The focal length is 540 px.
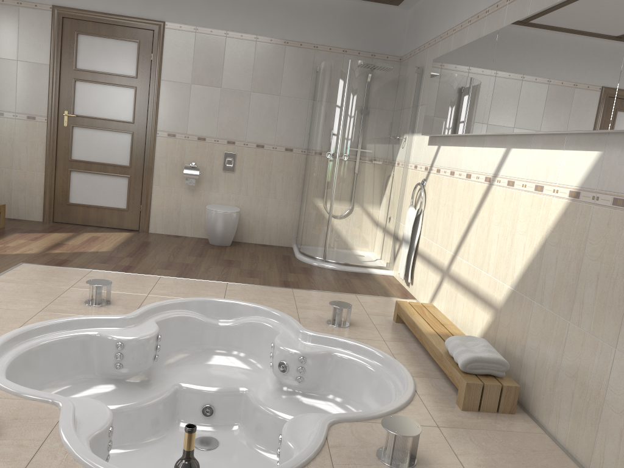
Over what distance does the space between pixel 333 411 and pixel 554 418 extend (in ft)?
3.99

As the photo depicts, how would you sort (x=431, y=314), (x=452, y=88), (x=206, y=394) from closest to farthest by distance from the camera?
1. (x=206, y=394)
2. (x=431, y=314)
3. (x=452, y=88)

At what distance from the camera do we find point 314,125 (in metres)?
5.24

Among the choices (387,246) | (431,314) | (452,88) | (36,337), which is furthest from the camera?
(387,246)

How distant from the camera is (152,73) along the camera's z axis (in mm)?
5421

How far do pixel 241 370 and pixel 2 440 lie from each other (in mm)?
1802

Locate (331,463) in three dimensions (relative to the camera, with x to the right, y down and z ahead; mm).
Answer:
(71, 820, 1932)

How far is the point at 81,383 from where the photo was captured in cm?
297

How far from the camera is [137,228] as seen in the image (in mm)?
5690

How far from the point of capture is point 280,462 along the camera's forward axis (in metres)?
2.19

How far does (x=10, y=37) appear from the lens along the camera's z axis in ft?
17.2

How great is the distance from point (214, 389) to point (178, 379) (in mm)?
240

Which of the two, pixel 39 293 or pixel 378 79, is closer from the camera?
pixel 39 293

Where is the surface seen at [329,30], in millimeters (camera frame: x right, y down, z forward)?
(178, -2078, 5526)

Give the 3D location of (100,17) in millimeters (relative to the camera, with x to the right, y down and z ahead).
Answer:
(-2070, -2112, 5284)

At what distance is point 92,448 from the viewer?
2.01m

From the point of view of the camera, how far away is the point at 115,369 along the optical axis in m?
2.99

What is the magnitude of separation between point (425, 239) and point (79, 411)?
2.88 metres

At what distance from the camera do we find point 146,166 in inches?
219

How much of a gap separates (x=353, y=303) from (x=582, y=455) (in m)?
2.06

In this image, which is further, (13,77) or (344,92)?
(13,77)

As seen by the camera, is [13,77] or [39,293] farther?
[13,77]

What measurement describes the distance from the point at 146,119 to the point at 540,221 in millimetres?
4171
